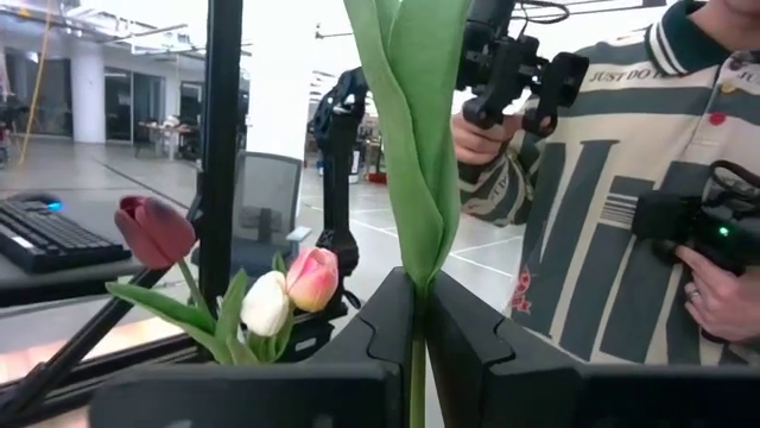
Q: what length is the red tulip located at column 157, row 231
(Unit: cm)
A: 4.8 cm
Q: Grasp planning: width of the red tulip located at column 157, row 231 in cm?
A: 3.4 cm
